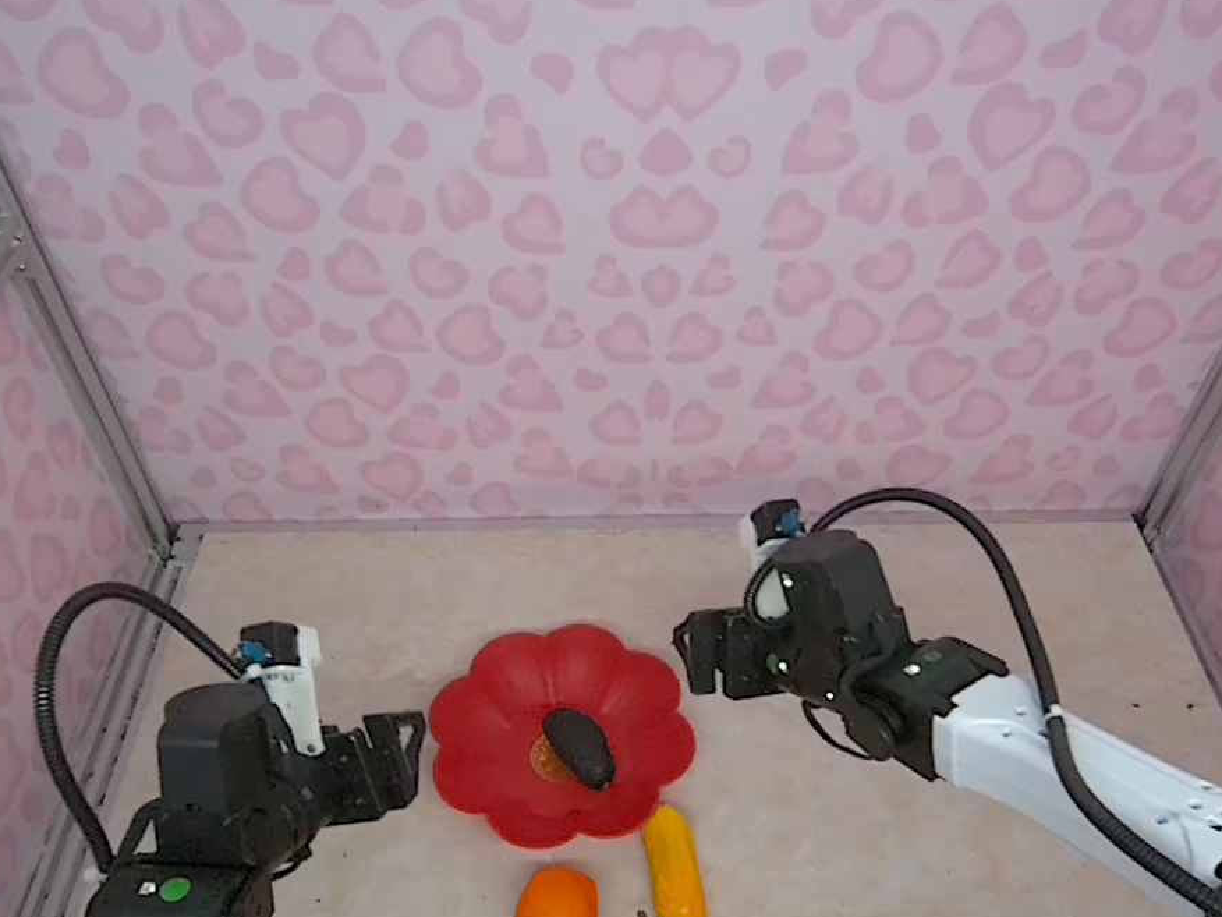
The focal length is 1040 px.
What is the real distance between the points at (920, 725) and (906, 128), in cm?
59.5
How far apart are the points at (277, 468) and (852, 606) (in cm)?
78.2
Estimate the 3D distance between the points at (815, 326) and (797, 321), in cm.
2.2
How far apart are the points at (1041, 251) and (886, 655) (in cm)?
56.6
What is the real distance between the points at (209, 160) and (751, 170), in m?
0.490
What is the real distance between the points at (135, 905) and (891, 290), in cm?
87.0
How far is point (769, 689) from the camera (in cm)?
79.7
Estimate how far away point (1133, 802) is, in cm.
51.8
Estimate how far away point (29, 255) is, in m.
0.962
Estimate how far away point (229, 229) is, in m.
0.988
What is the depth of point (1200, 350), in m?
1.096
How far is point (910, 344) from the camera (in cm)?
109.2
